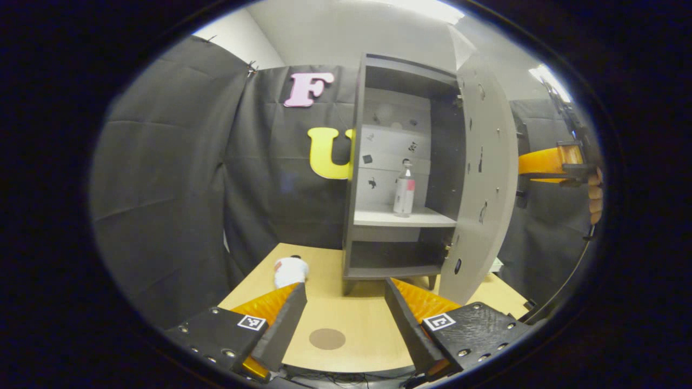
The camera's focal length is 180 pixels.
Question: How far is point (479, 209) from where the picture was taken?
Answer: Roughly 37.9 cm.

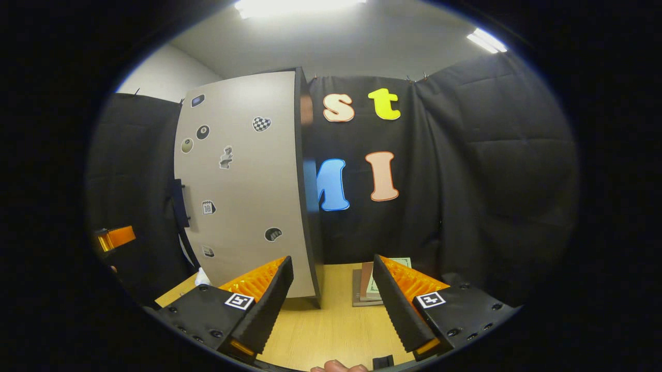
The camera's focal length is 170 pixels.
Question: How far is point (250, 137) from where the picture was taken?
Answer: Roughly 36.6 cm.

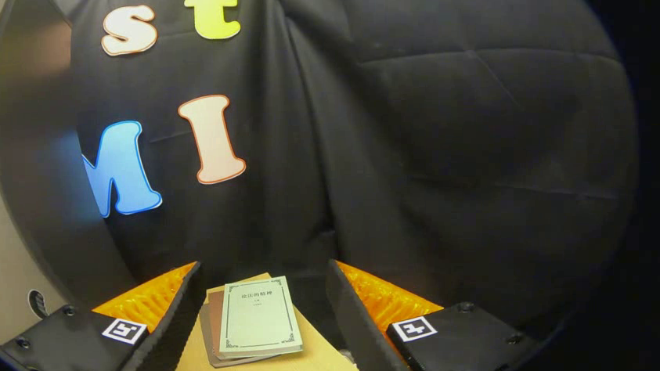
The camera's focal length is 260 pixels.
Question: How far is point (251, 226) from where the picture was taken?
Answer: Roughly 82.6 cm.

